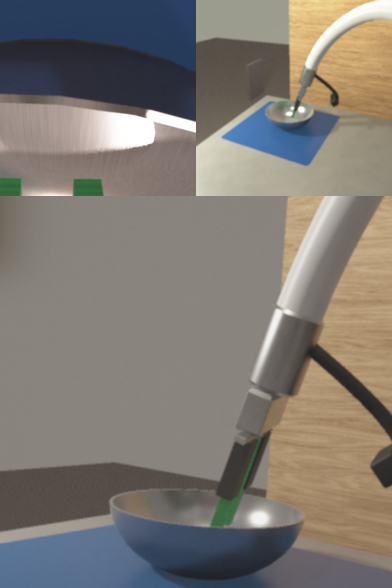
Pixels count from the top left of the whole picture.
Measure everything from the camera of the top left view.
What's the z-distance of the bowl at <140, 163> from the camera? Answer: 211 mm
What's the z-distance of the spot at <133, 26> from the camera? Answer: 147 mm
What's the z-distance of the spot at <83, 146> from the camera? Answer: 203 mm
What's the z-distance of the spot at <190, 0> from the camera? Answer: 138 mm
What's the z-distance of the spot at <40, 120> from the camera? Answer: 188 mm
